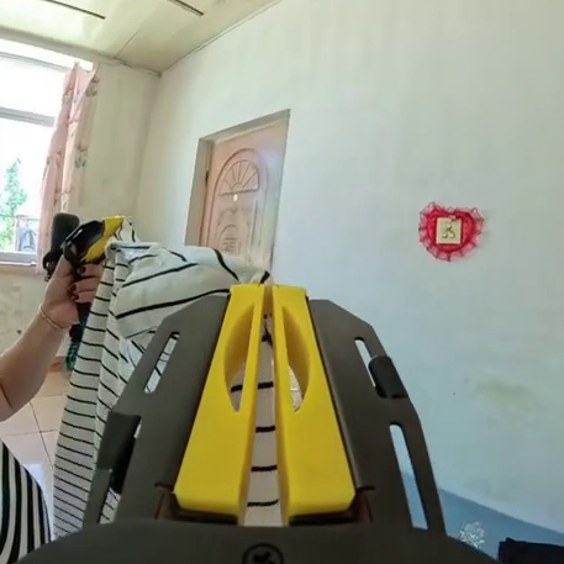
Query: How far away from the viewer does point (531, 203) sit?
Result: Point (531, 203) sits 1.3 meters from the camera.
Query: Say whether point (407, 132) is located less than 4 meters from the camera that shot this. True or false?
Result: true
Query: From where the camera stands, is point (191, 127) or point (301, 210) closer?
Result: Of point (301, 210) and point (191, 127), the one nearer the lens is point (301, 210).
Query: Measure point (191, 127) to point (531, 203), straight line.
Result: Going straight from point (191, 127) to point (531, 203) covers 3.0 meters.
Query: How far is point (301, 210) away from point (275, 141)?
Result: Point (275, 141) lies at a distance from point (301, 210) of about 0.7 meters.
